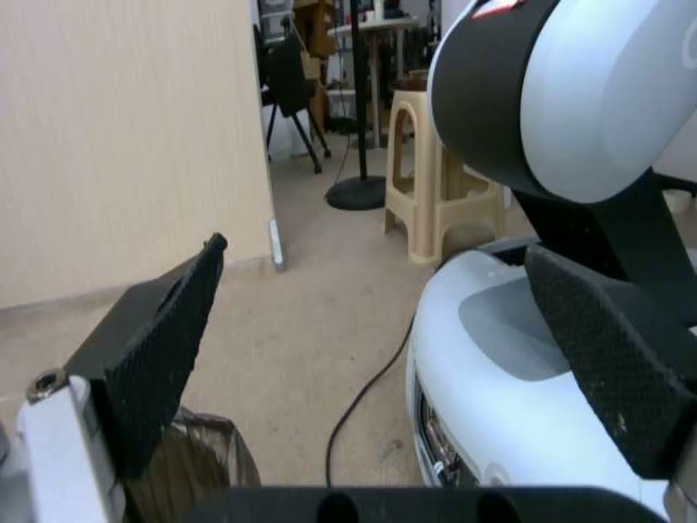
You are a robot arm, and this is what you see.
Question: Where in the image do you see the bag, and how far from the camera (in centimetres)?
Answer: [196, 457], 31.8 centimeters

